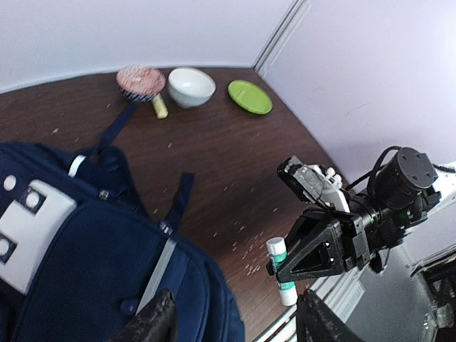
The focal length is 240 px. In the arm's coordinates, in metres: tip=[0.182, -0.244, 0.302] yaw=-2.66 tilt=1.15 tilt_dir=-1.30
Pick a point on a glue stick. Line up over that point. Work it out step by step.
Glue stick: at (276, 246)
Going straight down, the gripper lands at: (151, 323)
Offset right in the picture ≈ 0.093 m
Offset up in the picture ≈ 0.081 m
Picture right, in the arm's axes = (cos(yaw), sin(yaw)) = (cos(-2.66), sin(-2.66)) = (-0.886, -0.463)
Picture up, in the arm's axes = (-sin(yaw), cos(yaw)) = (0.463, -0.886)
Move = offset right * picture right + offset up * picture up = 0.093 * (-0.886, -0.463) + 0.081 * (0.463, -0.886) = (-0.045, -0.115) m
Goal = tip + move = (0.182, -0.244) + (-0.045, -0.115) = (0.137, -0.359) m
Distance to move = sqrt((-0.045)^2 + (-0.115)^2) = 0.123 m
Lined up to begin with (within 0.02 m)? 0.123 >= 0.02, so no
